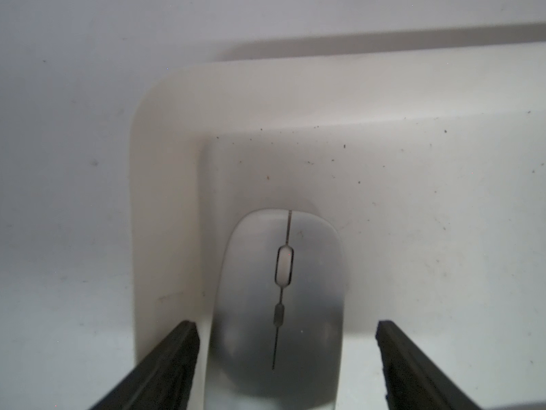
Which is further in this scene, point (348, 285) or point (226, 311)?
point (348, 285)

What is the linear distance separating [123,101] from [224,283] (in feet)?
0.366

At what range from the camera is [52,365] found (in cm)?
12.8

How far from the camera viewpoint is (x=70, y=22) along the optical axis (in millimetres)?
139

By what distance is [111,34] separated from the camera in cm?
13.7

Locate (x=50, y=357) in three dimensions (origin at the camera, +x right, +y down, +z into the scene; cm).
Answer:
(-11.4, 7.3, 12.8)

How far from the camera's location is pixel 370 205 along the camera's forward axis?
0.120m

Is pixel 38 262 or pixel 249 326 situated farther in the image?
pixel 38 262

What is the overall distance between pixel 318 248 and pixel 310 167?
0.042 metres

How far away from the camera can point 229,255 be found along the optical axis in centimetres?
10.5

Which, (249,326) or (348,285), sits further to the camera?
(348,285)

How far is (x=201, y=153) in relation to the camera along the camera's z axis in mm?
128

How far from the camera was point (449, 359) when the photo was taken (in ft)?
0.375

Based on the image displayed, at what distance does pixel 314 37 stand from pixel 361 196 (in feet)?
0.291

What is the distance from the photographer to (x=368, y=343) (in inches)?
4.65

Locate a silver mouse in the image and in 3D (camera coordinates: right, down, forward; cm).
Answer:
(277, 302), at (0.2, 3.9, 9.9)

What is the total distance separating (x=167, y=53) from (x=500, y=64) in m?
0.163

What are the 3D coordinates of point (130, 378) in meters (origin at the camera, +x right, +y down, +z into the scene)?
(-0.040, 0.046, 0.070)
